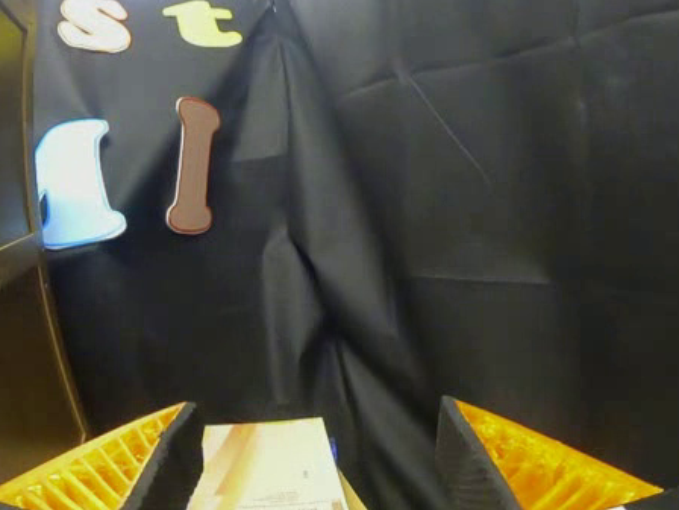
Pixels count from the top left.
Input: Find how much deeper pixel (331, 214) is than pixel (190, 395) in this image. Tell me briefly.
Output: Around 212 millimetres deeper.
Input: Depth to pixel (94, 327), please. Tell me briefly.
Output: Its depth is about 714 millimetres.
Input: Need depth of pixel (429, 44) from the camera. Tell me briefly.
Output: Close to 753 millimetres.
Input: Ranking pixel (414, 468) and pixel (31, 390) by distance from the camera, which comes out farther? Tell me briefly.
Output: Probably pixel (414, 468).
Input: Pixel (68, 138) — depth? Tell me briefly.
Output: It's 744 millimetres away.
